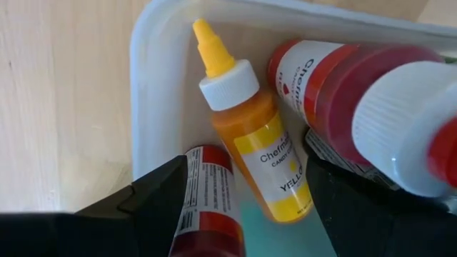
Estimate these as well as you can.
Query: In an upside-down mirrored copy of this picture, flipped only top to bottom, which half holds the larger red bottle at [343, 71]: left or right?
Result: right
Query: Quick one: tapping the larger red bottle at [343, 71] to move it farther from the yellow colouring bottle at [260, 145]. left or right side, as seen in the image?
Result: left
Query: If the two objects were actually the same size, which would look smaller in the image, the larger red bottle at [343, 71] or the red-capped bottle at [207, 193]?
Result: the red-capped bottle
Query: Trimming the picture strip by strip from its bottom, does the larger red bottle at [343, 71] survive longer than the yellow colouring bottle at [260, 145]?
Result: yes
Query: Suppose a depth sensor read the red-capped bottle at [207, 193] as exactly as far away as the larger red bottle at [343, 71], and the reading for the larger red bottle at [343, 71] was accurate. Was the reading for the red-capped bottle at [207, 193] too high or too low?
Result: too low
